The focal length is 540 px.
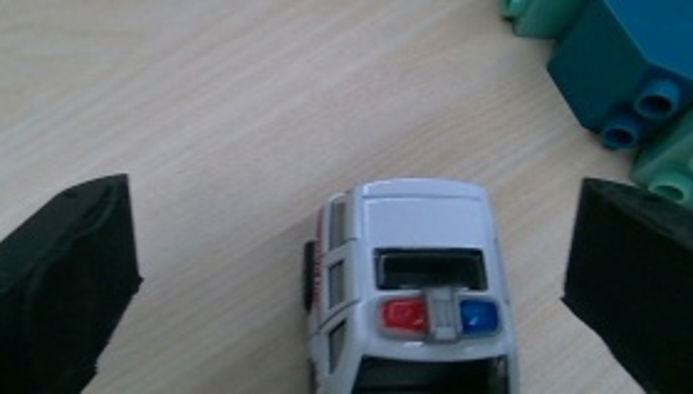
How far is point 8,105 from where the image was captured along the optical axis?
0.490 feet

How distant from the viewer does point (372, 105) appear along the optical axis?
0.16 meters

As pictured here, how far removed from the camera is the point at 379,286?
0.10 meters

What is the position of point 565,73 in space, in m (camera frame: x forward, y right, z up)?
(0.169, 0.067, 0.038)

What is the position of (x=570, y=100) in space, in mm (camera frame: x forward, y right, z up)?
(170, 69, 30)

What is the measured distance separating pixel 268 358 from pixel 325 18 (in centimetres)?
10.8

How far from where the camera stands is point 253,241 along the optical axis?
0.14 m

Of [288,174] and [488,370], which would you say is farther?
[288,174]

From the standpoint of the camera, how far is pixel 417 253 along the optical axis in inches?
4.00

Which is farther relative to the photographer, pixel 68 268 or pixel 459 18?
pixel 459 18

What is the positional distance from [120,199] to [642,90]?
132mm

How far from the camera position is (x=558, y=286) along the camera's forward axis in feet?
0.48

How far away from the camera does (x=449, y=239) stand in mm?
103

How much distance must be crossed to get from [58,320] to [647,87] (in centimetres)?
14.5

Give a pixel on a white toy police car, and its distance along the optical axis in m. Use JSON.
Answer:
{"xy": [412, 315], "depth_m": 0.096}

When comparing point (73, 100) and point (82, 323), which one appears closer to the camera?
point (82, 323)

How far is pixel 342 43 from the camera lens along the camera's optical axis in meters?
0.17
